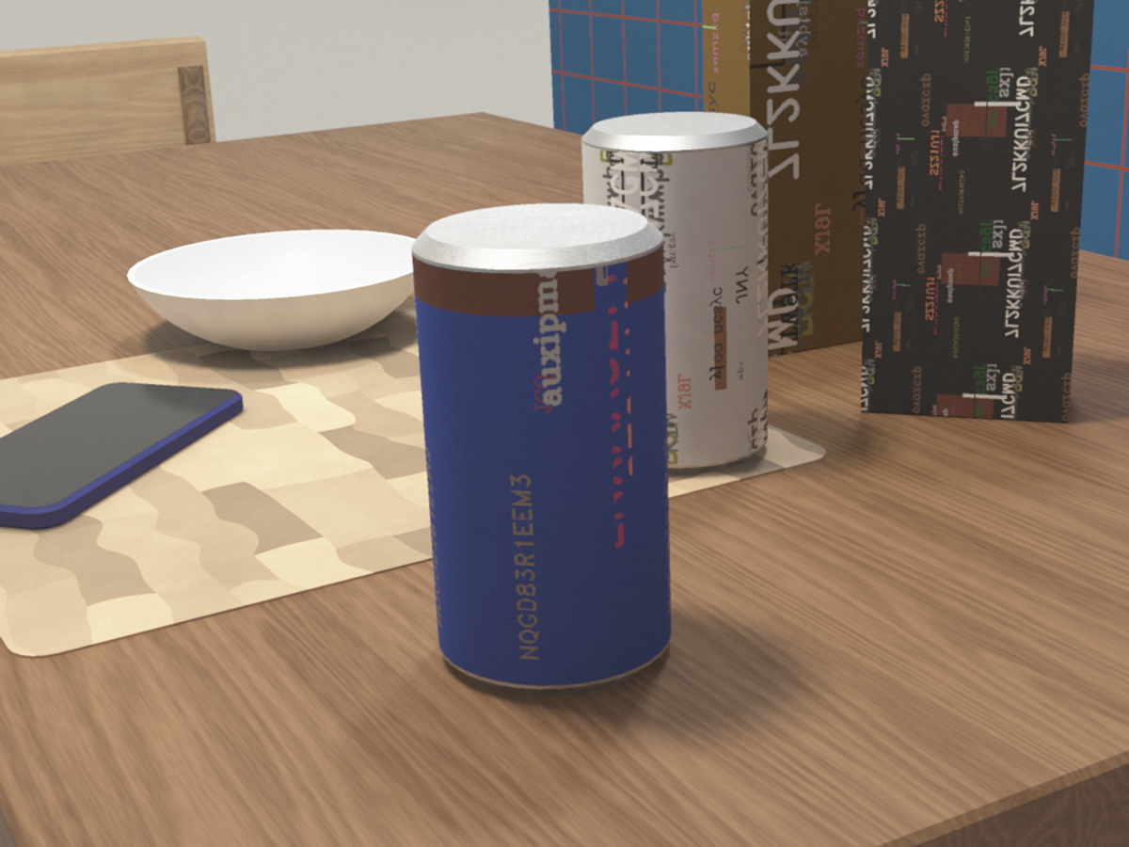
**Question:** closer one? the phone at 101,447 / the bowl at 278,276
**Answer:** the phone

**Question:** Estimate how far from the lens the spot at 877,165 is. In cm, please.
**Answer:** 62.7 cm

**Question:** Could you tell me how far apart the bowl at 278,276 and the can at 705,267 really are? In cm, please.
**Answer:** 34.7 cm

